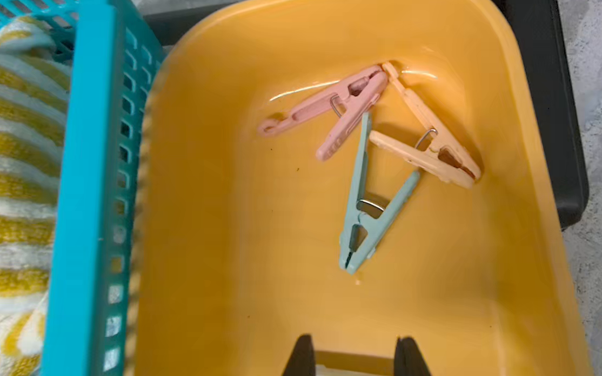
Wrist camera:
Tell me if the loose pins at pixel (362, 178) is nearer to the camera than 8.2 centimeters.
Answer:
nope
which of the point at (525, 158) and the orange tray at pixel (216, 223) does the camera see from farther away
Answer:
the orange tray at pixel (216, 223)
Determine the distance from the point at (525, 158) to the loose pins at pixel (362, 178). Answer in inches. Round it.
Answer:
3 inches
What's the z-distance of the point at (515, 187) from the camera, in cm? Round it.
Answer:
14 centimeters
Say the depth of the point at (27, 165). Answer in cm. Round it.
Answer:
16 centimeters
